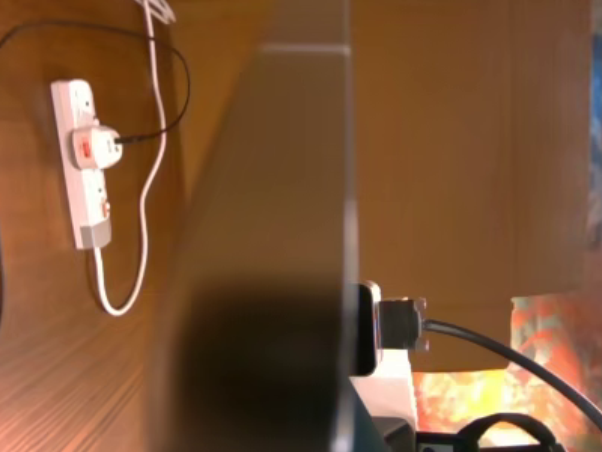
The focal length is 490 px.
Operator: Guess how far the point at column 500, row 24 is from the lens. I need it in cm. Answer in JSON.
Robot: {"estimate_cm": 87.4}
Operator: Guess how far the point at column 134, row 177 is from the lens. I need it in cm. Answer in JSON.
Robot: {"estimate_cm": 76.0}
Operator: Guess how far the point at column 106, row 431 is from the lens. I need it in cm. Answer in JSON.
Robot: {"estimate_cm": 64.0}
